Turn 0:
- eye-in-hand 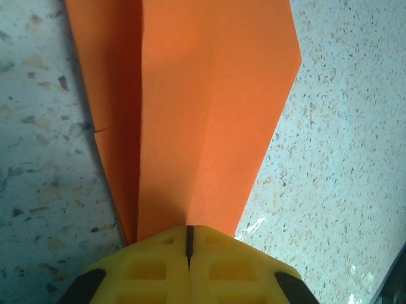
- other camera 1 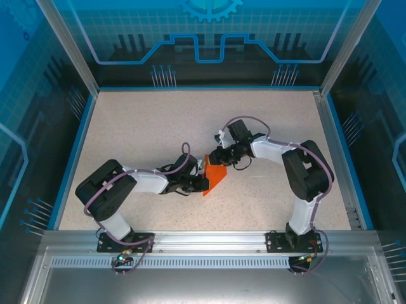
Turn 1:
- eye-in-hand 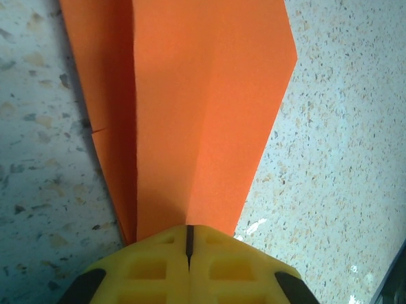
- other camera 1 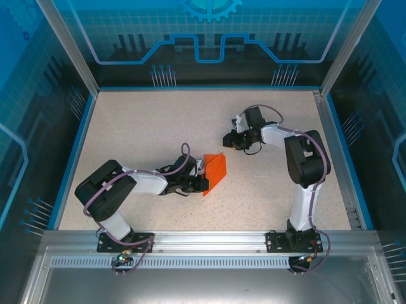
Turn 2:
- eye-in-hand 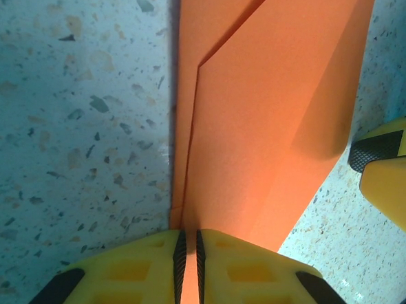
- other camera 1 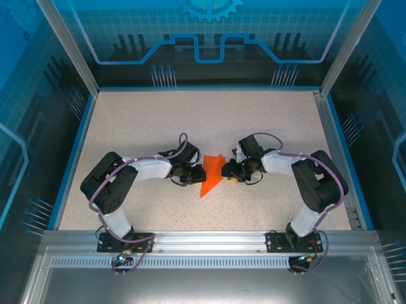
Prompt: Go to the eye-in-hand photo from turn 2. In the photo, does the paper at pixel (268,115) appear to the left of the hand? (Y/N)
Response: N.

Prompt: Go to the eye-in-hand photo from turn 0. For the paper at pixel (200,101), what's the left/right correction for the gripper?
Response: It comes to 0.3 centimetres to the right.

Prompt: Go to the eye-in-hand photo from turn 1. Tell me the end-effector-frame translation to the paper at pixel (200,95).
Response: I'd say 0.3 centimetres to the right, 4.7 centimetres up and 1.8 centimetres forward.

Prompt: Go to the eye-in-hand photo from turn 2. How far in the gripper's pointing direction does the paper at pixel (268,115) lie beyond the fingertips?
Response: 2.2 centimetres in the pointing direction.

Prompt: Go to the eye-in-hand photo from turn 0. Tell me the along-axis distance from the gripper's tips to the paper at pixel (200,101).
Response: It's 1.7 centimetres.

